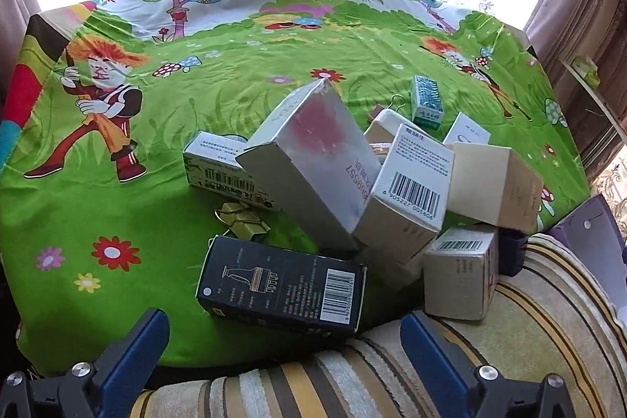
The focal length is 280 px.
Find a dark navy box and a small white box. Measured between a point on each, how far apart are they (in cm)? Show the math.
Dark navy box: pixel (284, 283), depth ≈ 14.1 cm
Small white box: pixel (459, 278), depth ≈ 13.1 cm
Difference across the image ≈ 9.6 cm
Depth difference = 14.1 − 13.1 = 1.0 cm
Total distance = √(difference across the image² + depth difference²) = √(9.6² + 1.0²) = 9.7 cm
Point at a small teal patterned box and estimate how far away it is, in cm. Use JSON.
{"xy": [427, 100], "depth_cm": 25.1}
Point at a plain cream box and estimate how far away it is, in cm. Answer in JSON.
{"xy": [493, 187], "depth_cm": 14.0}
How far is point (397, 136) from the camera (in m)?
0.149
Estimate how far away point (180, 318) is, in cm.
16.4
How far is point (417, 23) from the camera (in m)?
0.452
